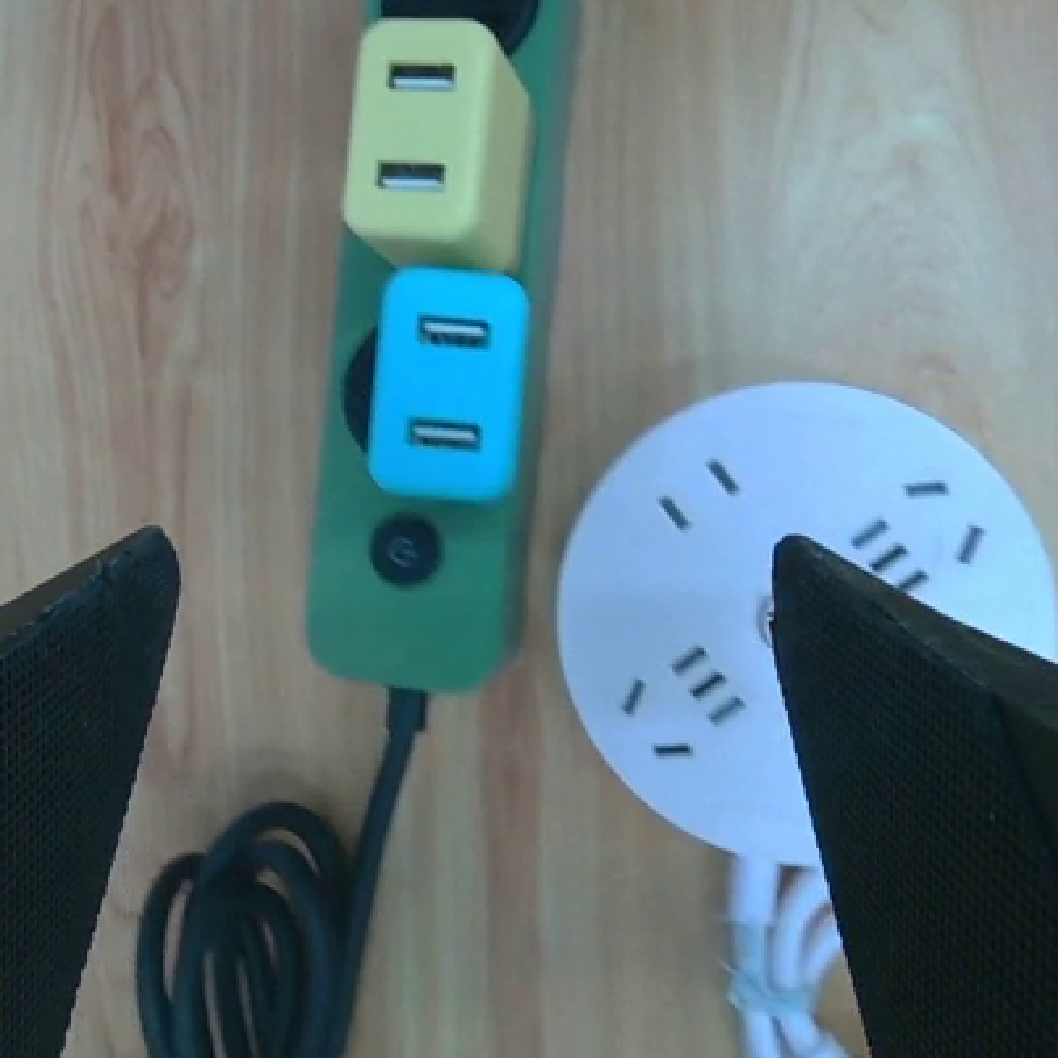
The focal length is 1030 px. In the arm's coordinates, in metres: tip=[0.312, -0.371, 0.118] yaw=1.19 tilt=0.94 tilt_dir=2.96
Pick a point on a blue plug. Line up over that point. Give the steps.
Blue plug: at (450, 384)
Spot straight below the gripper: (564, 549)
Offset right in the image ≈ -0.011 m
Offset up in the image ≈ 0.030 m
Image right, in the arm's axes = (cos(yaw), sin(yaw)) = (cos(1.19), sin(1.19)) = (0.372, 0.928)
Image up, in the arm's axes = (-sin(yaw), cos(yaw)) = (-0.928, 0.372)
Move = offset right × image right + offset up × image up = -0.011 × (0.372, 0.928) + 0.030 × (-0.928, 0.372) = (-0.032, 0.001) m
Target = tip + move = (0.312, -0.371) + (-0.032, 0.001) = (0.280, -0.370) m
Length of the move = √((-0.032)² + 0.001²) = 0.032 m
Already lined up (within 0.02 m)? 0.032 ≥ 0.02, so no
